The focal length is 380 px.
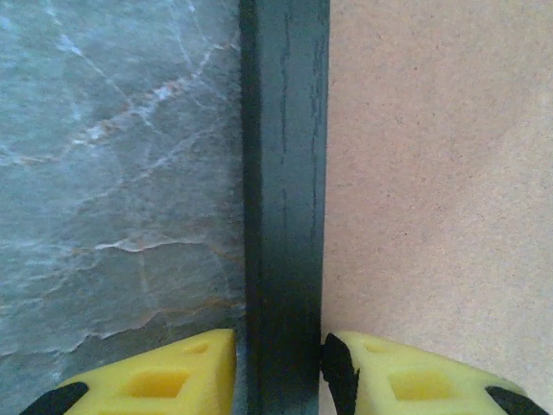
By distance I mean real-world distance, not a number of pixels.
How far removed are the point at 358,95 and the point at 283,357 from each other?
0.064 m

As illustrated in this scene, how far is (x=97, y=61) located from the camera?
0.247ft

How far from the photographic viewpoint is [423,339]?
0.370 feet

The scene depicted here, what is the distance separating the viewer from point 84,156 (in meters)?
0.080

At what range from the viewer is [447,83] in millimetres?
95

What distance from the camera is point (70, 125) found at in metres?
0.078

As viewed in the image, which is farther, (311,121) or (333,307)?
(333,307)

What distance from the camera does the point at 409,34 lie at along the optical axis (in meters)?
0.089

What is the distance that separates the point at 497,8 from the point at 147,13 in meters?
0.085

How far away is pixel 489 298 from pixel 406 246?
3.8 centimetres

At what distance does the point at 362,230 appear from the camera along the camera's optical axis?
0.322 ft

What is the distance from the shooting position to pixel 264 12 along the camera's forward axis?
69mm

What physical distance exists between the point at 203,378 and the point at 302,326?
0.028m

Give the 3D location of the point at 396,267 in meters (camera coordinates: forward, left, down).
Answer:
(0.104, -0.033, 0.017)

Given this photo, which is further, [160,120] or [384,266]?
[384,266]

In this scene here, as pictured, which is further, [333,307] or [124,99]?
[333,307]

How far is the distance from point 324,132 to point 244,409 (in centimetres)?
7.7

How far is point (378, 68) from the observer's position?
3.52 inches

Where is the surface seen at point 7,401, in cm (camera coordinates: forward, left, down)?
(8.6, 6.1, 4.4)

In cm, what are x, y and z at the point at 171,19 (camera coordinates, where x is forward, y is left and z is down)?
(7.7, 2.2, -3.9)

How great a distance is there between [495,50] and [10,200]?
0.394 feet
